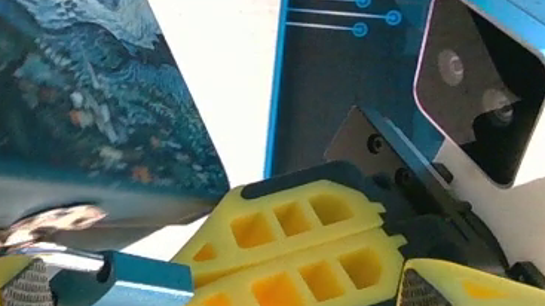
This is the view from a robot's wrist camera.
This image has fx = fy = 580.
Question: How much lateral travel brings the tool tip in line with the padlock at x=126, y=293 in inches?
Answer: left 0.8 in

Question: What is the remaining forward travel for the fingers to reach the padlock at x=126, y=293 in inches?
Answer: 0.9 in

